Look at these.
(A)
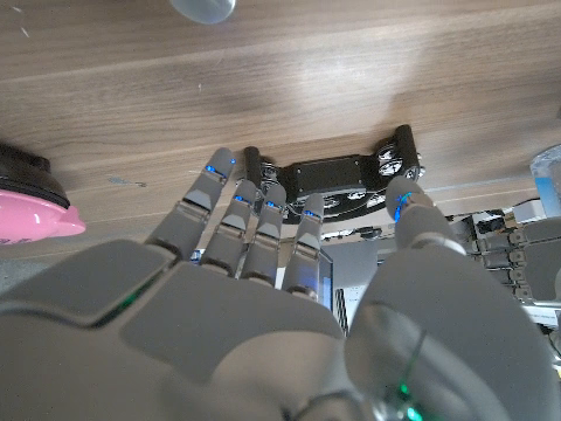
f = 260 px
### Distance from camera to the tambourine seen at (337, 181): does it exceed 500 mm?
no

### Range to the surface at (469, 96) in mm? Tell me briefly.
Close to 233 mm.

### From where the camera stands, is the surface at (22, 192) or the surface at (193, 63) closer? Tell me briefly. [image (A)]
The surface at (193, 63) sits closer.

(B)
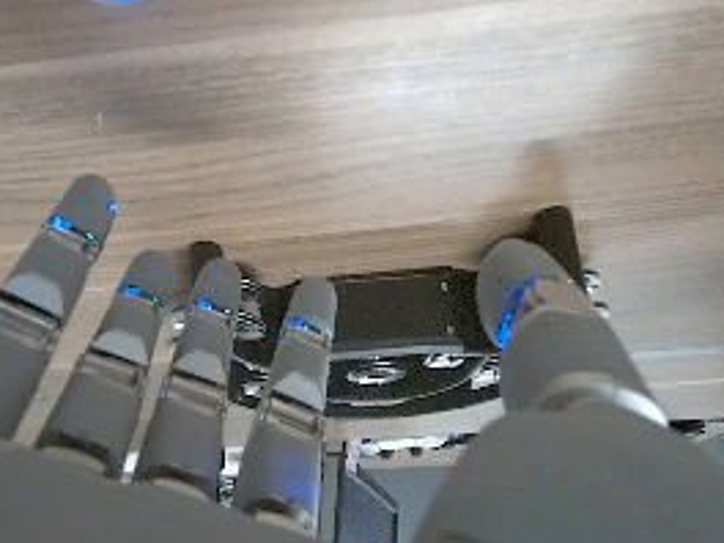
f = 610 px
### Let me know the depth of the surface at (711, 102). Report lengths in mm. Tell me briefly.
I'd estimate 248 mm.

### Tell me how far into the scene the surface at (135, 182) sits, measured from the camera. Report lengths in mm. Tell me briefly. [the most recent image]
Roughly 255 mm.

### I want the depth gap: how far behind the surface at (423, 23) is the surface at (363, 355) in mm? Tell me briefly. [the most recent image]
Approximately 130 mm.

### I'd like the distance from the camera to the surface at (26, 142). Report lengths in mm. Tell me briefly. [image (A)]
Its depth is about 262 mm.

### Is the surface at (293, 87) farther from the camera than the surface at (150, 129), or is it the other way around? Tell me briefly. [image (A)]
The surface at (150, 129) lies farther out.

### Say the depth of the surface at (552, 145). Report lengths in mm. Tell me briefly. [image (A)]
About 340 mm from the camera.

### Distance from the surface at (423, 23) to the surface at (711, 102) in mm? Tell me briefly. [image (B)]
About 120 mm apart.

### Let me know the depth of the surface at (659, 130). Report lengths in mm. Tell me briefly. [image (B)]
Estimated at 259 mm.

